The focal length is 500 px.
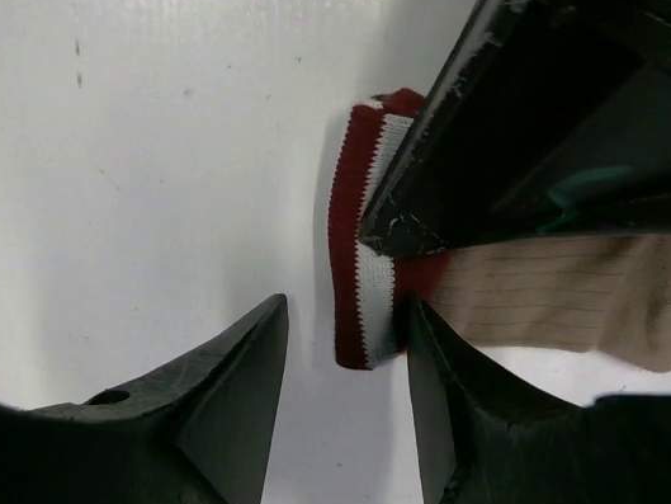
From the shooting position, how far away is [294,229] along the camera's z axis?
152mm

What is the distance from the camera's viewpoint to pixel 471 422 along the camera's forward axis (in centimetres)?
6.4

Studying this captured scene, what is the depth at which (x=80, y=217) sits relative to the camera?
145 mm

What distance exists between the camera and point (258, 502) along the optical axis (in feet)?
0.376

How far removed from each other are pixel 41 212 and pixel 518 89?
0.130 meters

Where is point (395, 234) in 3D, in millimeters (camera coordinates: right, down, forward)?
(16, -5, 132)

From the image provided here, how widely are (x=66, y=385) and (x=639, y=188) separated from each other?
171 millimetres

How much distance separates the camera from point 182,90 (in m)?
0.136

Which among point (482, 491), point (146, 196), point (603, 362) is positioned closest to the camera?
point (482, 491)

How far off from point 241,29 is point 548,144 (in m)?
0.085

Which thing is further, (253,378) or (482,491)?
(253,378)

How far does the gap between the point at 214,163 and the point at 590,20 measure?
0.102m

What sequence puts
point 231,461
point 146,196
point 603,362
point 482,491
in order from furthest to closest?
point 603,362
point 146,196
point 231,461
point 482,491

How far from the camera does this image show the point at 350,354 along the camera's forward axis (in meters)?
0.155

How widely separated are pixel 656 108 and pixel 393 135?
0.199 feet

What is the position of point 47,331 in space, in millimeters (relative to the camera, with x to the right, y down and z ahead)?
(-87, 24, 156)

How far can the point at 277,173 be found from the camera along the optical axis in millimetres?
146

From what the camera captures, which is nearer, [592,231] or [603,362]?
[592,231]

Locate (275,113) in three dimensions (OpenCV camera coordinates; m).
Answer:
(-0.017, -0.039, 0.140)

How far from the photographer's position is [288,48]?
0.135m

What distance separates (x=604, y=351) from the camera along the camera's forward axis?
0.173m

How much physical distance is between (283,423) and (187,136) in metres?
0.100

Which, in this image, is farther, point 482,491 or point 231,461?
point 231,461
